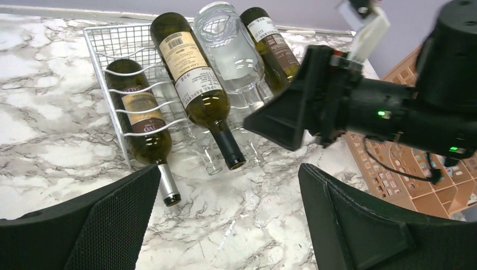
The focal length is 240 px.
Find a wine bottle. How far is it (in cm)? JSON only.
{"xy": [199, 89], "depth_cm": 36.6}
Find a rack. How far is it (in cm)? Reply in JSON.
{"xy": [439, 199], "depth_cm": 57.5}
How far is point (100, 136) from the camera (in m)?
0.463
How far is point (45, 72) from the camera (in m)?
0.488
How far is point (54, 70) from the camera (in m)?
0.496
